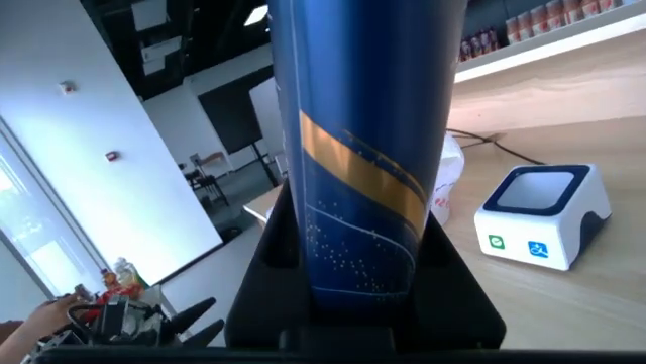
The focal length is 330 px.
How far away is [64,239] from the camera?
293.0 cm

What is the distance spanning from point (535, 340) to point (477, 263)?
0.364 ft

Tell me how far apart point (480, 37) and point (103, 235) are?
136.65 inches

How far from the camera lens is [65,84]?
2.843 m

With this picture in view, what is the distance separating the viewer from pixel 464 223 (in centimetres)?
44.2

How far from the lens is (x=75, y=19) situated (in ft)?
9.308

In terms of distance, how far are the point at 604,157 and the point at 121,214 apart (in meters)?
3.504

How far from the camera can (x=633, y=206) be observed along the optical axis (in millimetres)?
332

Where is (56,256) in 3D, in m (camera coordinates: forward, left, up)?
(2.910, 2.377, -0.661)

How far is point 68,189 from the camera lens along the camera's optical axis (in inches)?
114.28

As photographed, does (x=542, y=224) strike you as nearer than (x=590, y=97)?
Yes

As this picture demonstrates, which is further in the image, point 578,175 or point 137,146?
point 137,146

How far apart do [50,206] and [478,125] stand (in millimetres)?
3499

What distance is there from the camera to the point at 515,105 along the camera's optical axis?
2.122ft

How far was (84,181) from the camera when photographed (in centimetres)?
294.6

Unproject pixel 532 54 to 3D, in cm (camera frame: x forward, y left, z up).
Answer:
(51.3, -33.2, 20.2)

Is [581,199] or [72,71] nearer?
[581,199]

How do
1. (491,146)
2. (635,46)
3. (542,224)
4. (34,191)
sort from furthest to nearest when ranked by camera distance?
1. (34,191)
2. (491,146)
3. (635,46)
4. (542,224)

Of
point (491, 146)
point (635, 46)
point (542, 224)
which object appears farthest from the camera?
point (491, 146)

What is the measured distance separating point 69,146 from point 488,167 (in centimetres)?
343.7

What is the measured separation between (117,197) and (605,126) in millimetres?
3480

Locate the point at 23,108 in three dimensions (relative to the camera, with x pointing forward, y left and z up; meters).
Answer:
(2.742, 2.513, 0.621)

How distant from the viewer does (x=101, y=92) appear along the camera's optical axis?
295.3cm
